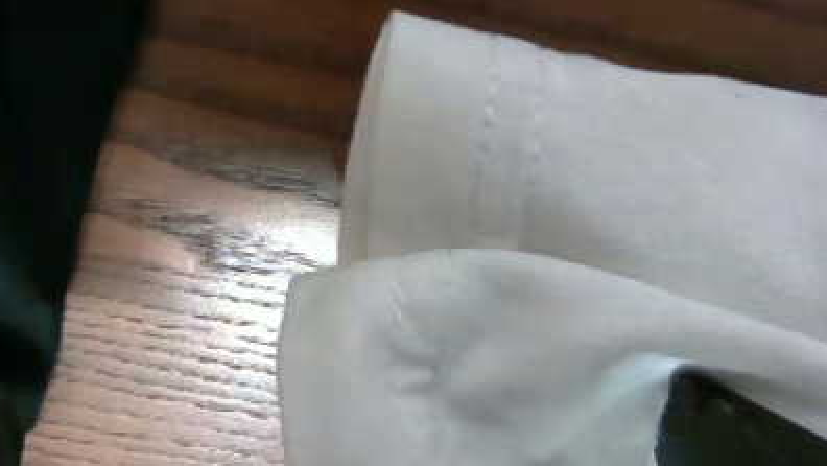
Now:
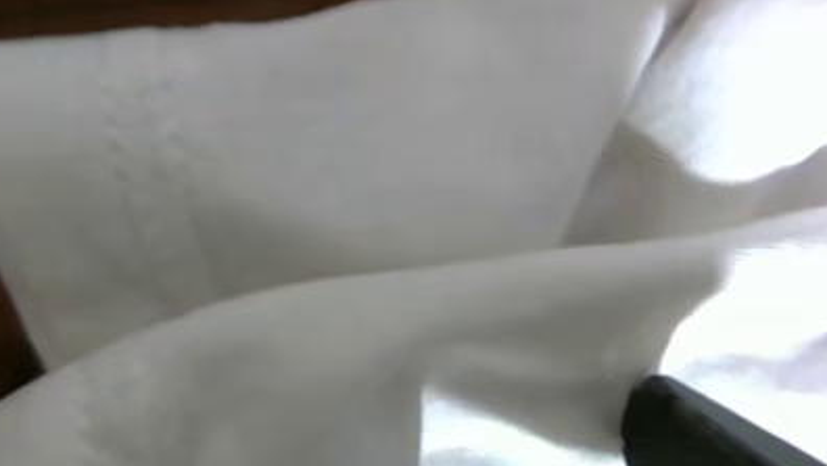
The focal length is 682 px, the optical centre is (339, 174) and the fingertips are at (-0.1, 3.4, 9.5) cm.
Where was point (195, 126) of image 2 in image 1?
[556, 130]
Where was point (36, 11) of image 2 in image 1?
[435, 1]
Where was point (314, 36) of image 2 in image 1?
[667, 92]
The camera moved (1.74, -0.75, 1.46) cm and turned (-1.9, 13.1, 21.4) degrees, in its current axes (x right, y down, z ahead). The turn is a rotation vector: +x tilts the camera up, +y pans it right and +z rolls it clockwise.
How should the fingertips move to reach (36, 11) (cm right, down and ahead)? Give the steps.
Match in image 1: (435, 1)
Lens distortion: small
Without the rotation = (435, 1) rotated by (1.9, -13.1, -21.4) degrees = (207, -18)
Parallax in x = 207 − 36 = 171 px
Pixels from centre = 207 − 339 = -132 px
Depth = (focal length × move right − pixels from centre × move ahead) / parallax = (682 × 1.74 − (-132) × 1.46) / 171 = (1186.68 − (-192.72)) / 171 = 1379.4 / 171 = 8.1 cm
Right of the camera = (x − centre x) × depth / focal length = (36 − 339) × 8.1 / 682 = -3.6 cm
Down from the camera = (y − centre y) × depth / focal length = (11 − 174) × 8.1 / 682 = -1.9 cm
From the fingertips = (right, down, depth) − fingertips = (-3.6, -1.9, 8.1) − (-0.1, 3.4, 9.5) = (-3.5, -5.3, -1.4) cm
Is that point where the fingertips would close? no
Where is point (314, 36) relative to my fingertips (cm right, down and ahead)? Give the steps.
Match in image 1: (667, 92)
Lens distortion: small
Without the rotation = (667, 92) rotated by (1.9, -13.1, -21.4) degrees = (444, -3)
Parallax in x = 444 − 314 = 130 px
Pixels from centre = 444 − 339 = 105 px
Depth = (focal length × move right − pixels from centre × move ahead) / parallax = (682 × 1.74 − 105 × 1.46) / 130 = (1186.68 − 153.3) / 130 = 1033.38 / 130 = 7.9 cm
Right of the camera = (x − centre x) × depth / focal length = (314 − 339) × 7.9 / 682 = -0.3 cm
Down from the camera = (y − centre y) × depth / focal length = (36 − 174) × 7.9 / 682 = -1.6 cm
From the fingertips = (right, down, depth) − fingertips = (-0.3, -1.6, 7.9) − (-0.1, 3.4, 9.5) = (-0.2, -5.0, -1.6) cm
Is that point where the fingertips would close? no
